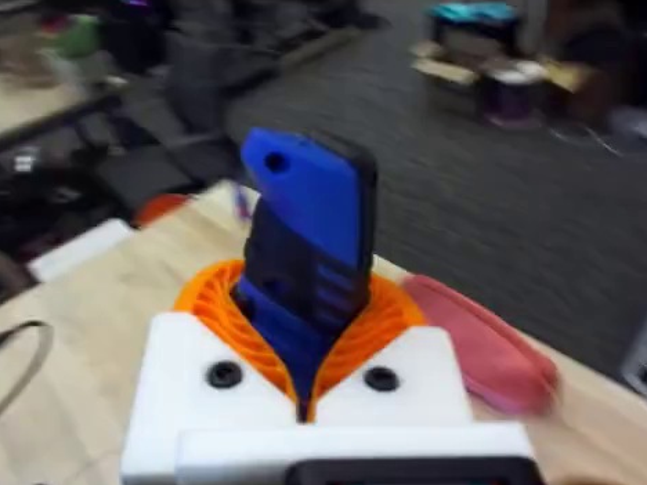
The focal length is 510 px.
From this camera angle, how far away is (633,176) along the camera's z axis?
279.9 centimetres

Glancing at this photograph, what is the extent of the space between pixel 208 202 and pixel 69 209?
159.9cm

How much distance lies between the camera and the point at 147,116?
3.344 metres

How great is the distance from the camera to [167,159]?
1.912 m

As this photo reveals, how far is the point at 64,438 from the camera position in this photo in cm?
67.8

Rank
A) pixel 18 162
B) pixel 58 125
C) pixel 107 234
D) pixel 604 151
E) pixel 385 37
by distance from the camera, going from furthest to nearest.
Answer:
pixel 385 37, pixel 604 151, pixel 18 162, pixel 58 125, pixel 107 234

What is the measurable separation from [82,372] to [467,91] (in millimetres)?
3285

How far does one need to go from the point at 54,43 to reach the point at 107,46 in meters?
2.240

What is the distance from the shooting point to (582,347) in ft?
6.476

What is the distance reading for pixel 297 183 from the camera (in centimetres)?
15.9

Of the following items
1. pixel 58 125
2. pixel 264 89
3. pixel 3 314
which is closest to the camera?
pixel 3 314

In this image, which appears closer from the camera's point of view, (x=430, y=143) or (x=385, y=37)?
(x=430, y=143)

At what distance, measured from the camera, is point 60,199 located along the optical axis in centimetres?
243.3

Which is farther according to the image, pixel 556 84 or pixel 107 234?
pixel 556 84

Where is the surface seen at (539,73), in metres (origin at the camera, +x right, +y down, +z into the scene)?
(1.327, -1.042, 3.195)

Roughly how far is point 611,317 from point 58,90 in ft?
8.280

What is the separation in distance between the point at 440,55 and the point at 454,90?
0.267 m

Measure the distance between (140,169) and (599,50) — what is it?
276.4cm

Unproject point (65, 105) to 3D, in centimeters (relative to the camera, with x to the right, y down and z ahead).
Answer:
(-107.7, -57.3, 204.2)

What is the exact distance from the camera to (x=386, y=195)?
2.887 metres

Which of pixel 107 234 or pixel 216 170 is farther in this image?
pixel 216 170

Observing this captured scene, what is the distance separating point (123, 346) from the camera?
813 mm

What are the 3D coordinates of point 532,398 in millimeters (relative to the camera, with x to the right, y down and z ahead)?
(250, 188, 628)
